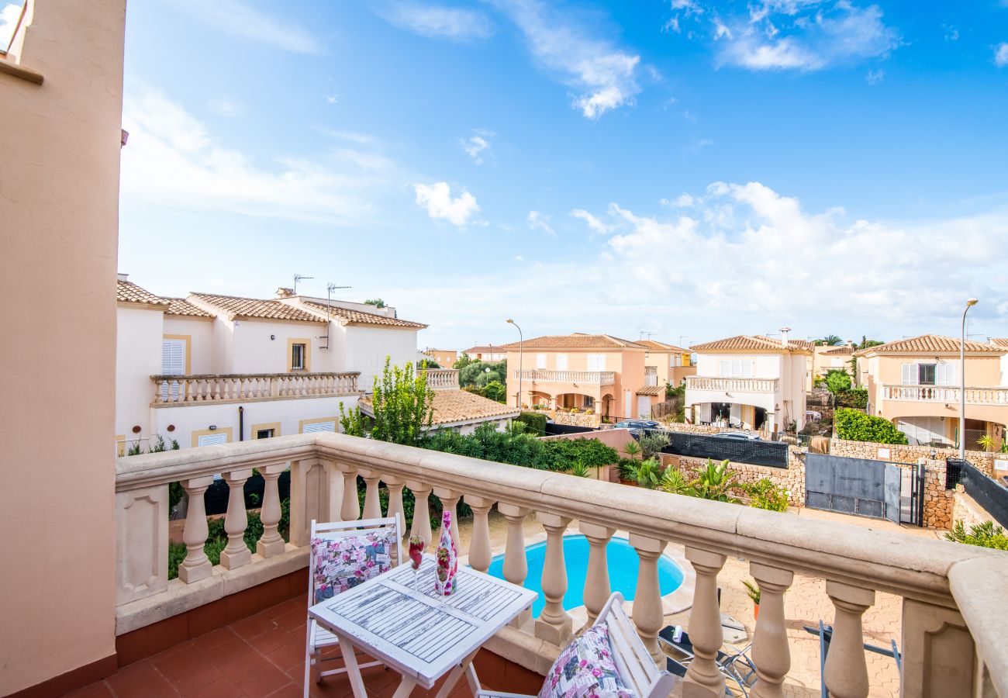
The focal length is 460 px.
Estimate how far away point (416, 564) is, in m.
2.250
